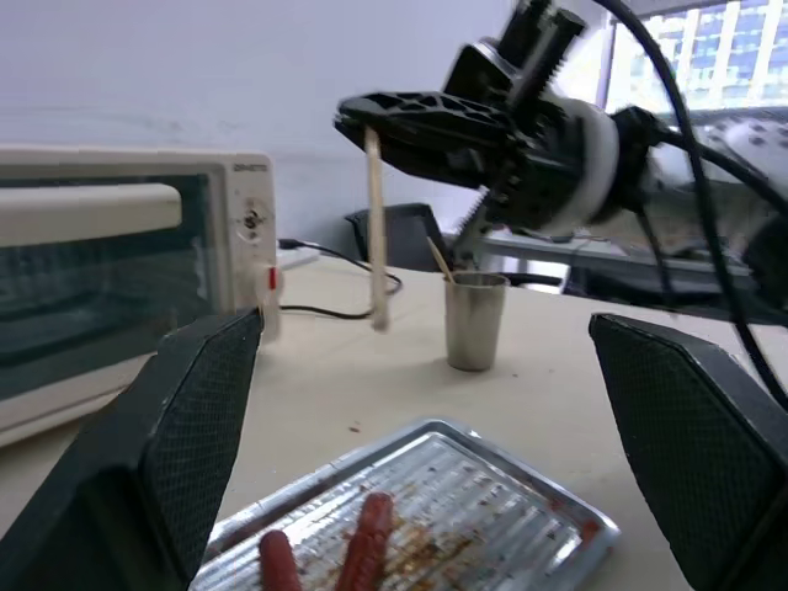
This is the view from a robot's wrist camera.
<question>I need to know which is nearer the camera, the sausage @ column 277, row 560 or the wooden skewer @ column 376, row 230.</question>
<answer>The wooden skewer</answer>
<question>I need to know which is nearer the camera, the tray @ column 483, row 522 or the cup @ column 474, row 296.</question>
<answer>The tray</answer>
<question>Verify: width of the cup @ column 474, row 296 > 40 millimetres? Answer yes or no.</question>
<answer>Yes</answer>
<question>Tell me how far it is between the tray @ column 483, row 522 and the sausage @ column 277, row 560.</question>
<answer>11.0 centimetres</answer>
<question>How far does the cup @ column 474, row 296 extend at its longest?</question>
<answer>10.3 centimetres</answer>
